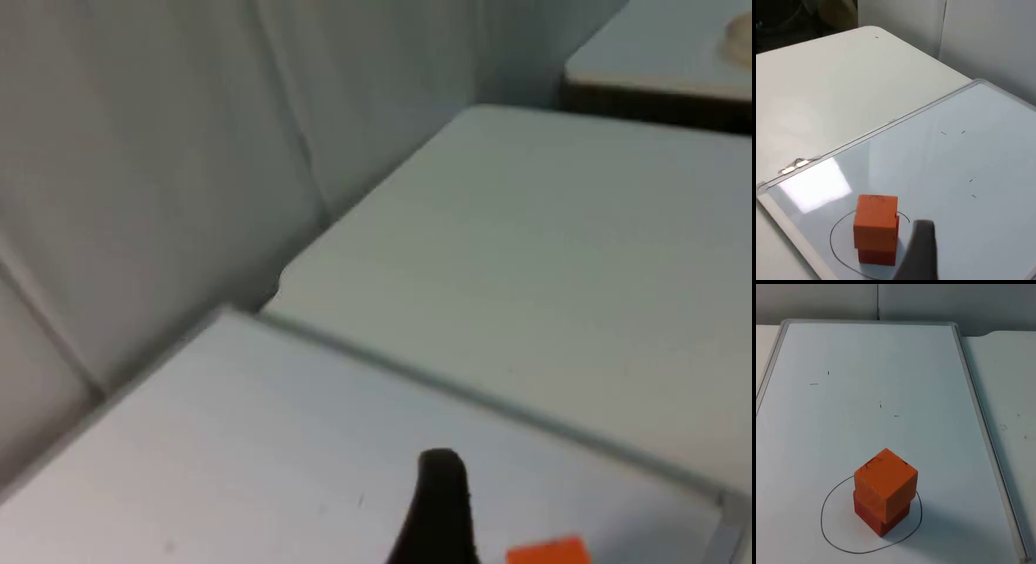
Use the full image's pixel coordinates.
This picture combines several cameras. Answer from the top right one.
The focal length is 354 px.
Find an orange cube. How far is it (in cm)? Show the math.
Location: (875, 218)
Edge pixels: (853, 228), (898, 231)
Size in the image = √((898 - 853)² + (231 - 228)²) = 45 px
Real size ≈ 5.2 cm
Distance = focal length × real size / size in the image = 354 × 5.2 / 45 = 40.9 cm
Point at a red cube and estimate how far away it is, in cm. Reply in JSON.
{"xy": [877, 255], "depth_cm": 46.7}
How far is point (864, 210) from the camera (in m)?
0.427
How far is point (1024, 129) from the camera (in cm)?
74.7
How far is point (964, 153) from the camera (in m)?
0.673
